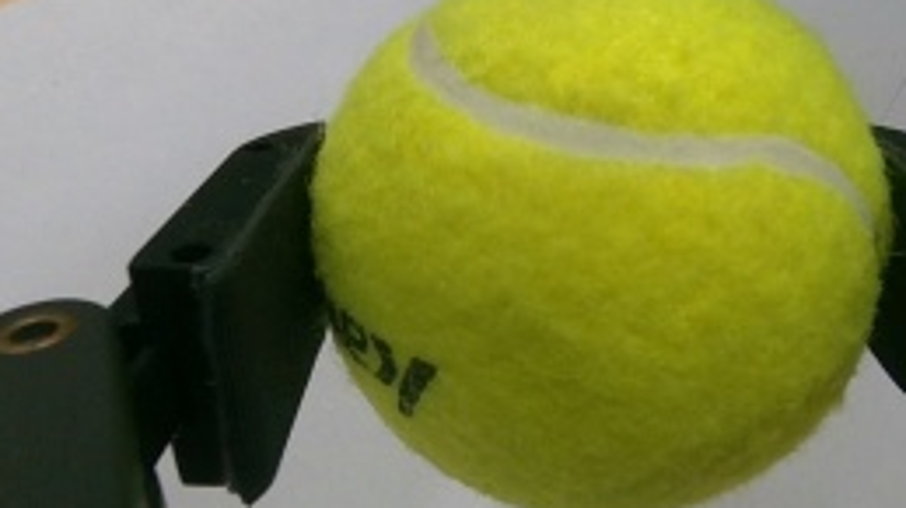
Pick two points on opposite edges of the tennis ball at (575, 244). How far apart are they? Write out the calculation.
Actual span ≈ 6.6 cm
Edge pixels: (348, 359), (855, 105)
Span in the image = √((855 - 348)² + (359 - 105)²) = 567 px
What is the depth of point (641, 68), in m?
0.076
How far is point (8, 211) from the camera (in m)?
0.236
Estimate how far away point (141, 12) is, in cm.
29.9
